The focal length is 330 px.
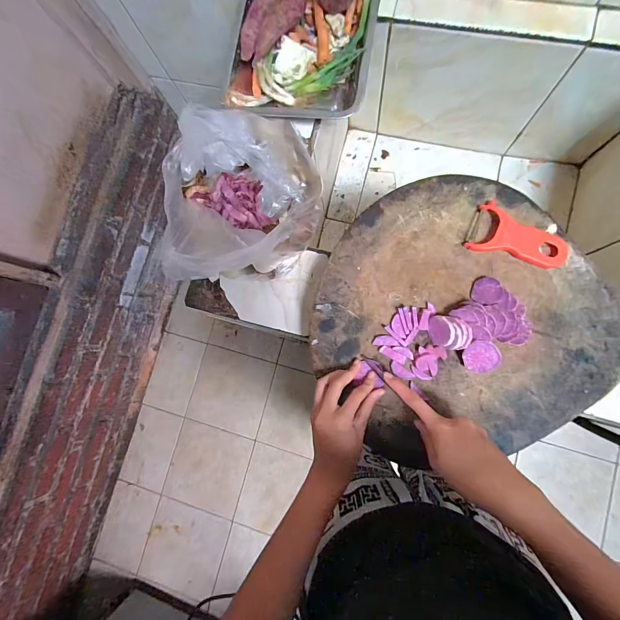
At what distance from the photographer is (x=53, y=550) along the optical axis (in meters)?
1.016

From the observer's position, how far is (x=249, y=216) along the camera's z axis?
17.67 inches

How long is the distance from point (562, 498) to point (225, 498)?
1116 millimetres

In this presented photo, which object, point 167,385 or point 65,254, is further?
point 167,385

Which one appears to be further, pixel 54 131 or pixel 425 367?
pixel 54 131

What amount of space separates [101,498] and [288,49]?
145.4 cm

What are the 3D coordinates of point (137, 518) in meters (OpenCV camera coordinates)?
(-0.653, 0.789, 1.251)

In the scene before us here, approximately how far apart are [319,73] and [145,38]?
585 mm

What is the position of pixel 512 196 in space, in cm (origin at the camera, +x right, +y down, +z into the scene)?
(26.1, -14.6, 42.7)

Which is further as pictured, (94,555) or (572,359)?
(94,555)

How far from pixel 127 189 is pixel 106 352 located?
50.7cm

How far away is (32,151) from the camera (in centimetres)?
75.8

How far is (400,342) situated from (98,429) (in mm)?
1117

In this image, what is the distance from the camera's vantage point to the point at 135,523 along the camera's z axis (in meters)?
1.247

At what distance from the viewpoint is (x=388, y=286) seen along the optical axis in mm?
431

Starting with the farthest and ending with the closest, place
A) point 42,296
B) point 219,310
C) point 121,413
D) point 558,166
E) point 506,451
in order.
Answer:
point 121,413 > point 42,296 > point 558,166 > point 219,310 > point 506,451

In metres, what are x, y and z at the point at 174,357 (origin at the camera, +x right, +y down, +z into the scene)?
(-0.530, 0.186, 1.296)

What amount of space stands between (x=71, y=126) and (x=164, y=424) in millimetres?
1001

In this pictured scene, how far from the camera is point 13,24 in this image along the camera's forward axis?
25.91 inches

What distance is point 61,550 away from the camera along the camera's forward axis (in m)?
1.053

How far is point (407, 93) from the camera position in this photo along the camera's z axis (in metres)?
0.670

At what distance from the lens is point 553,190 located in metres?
0.751

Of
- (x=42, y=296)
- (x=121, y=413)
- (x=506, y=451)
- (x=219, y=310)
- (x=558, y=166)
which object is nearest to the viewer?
(x=506, y=451)
